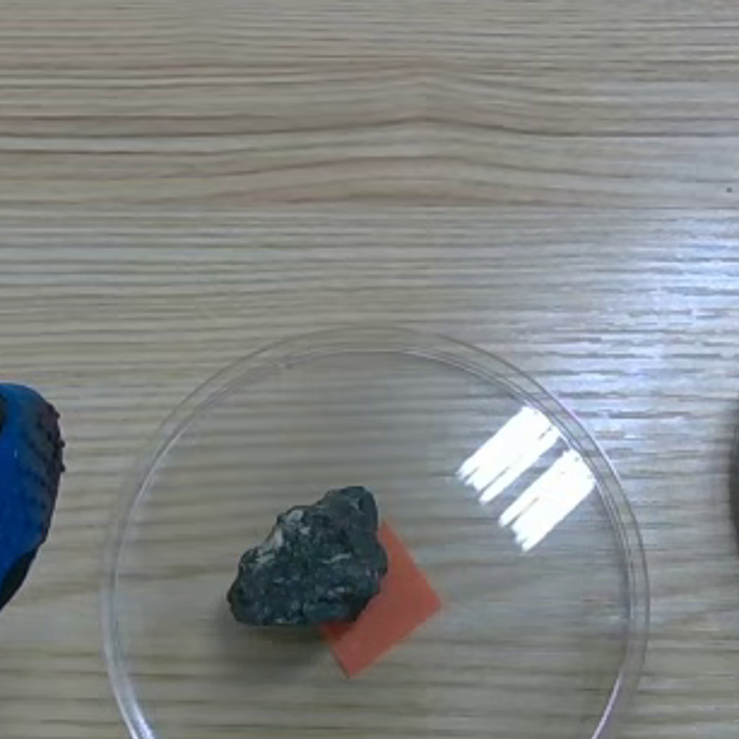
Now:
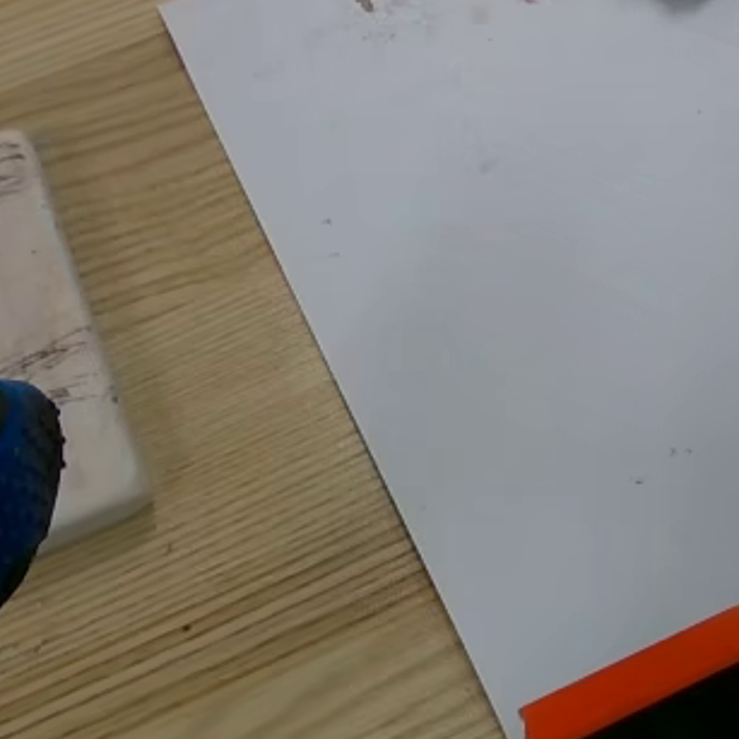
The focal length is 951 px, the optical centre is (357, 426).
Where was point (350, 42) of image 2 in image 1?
out of view
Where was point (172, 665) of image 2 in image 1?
out of view
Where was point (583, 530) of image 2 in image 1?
out of view
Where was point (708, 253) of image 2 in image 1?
out of view
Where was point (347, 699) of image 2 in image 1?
out of view
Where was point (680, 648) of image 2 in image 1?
out of view
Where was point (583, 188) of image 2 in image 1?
out of view
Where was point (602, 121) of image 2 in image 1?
out of view
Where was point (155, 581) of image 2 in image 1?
out of view
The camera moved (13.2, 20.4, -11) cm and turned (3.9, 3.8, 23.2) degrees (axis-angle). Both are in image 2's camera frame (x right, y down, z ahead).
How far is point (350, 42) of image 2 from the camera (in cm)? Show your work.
In image 1: out of view, so can't triangulate
Depth by eye ~ 24.9 cm
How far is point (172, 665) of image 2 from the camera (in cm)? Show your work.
In image 1: out of view, so can't triangulate
Depth by eye ~ 19.1 cm
